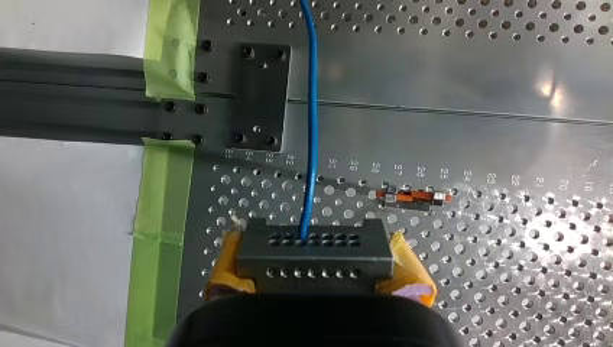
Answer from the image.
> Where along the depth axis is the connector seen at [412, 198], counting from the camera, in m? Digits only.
0.243
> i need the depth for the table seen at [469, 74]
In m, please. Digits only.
0.388
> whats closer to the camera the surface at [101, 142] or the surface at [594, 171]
surface at [594, 171]
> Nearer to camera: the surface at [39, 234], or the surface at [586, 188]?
surface at [586, 188]
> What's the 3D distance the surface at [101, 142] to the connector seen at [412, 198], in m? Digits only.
0.334
